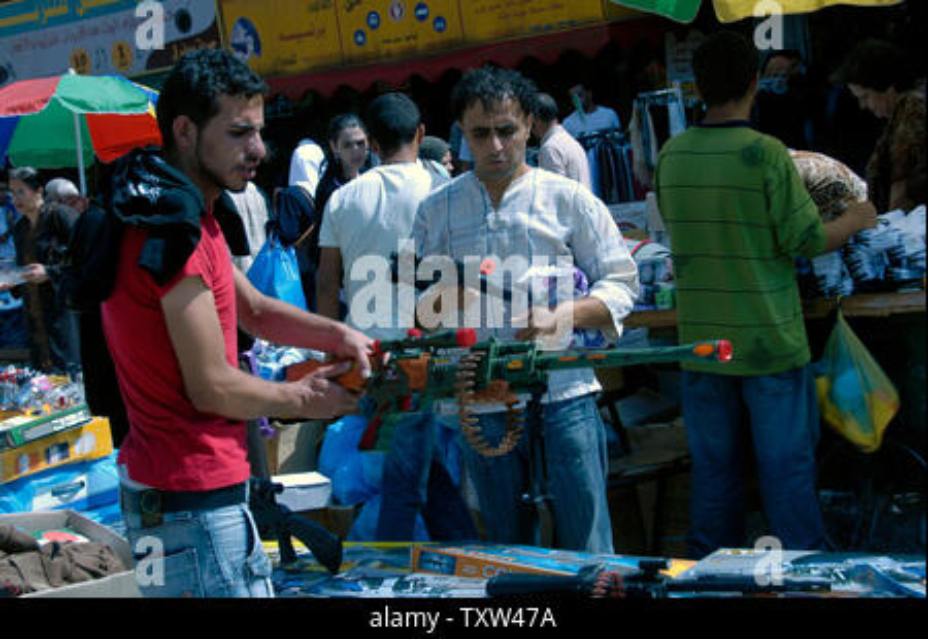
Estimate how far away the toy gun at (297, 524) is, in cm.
318.9
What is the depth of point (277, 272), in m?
5.479
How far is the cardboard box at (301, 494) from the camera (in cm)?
421.5
